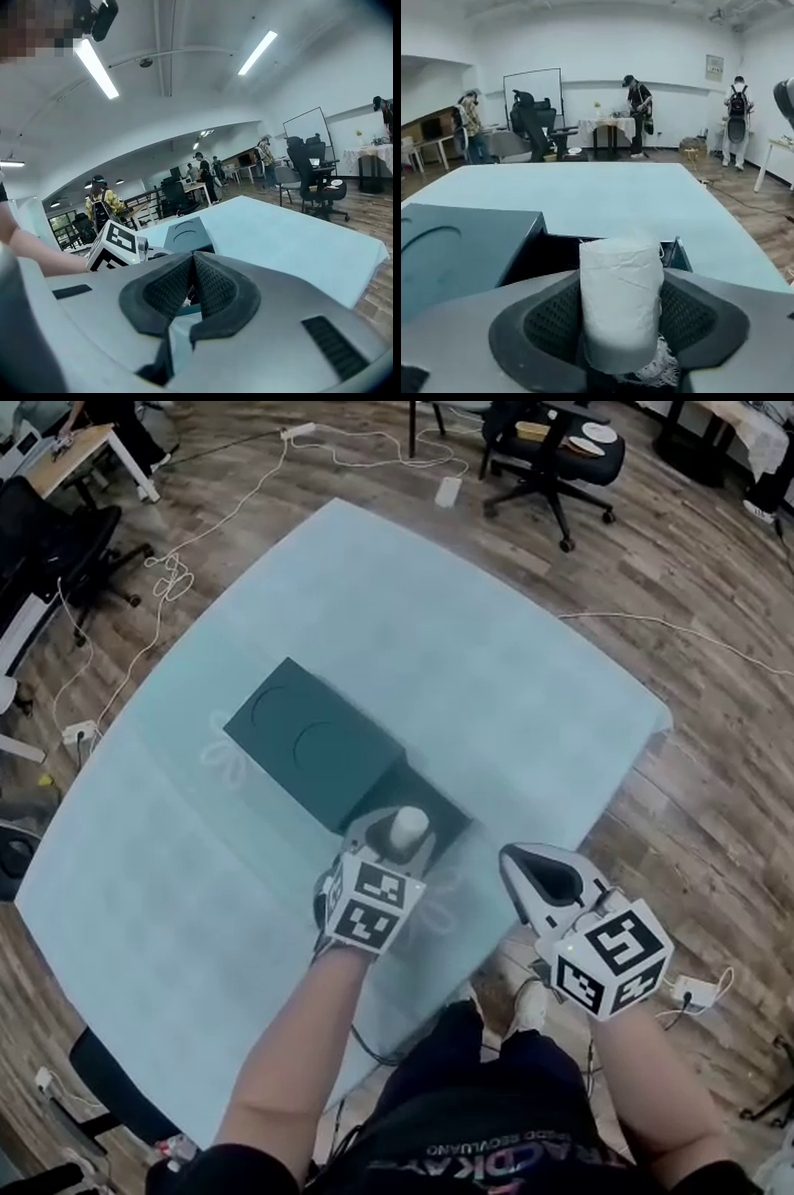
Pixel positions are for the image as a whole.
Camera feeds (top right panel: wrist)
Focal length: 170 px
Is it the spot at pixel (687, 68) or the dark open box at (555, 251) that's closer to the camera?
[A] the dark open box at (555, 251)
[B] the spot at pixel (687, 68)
A
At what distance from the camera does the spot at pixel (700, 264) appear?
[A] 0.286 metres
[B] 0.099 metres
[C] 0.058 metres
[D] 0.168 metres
D
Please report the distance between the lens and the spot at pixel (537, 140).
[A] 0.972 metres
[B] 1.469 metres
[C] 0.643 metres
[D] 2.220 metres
B
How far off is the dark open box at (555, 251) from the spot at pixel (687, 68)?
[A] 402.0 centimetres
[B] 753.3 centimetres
A
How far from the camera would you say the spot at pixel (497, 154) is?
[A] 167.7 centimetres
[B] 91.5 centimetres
A
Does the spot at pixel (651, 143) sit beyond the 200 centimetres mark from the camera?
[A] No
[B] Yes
B
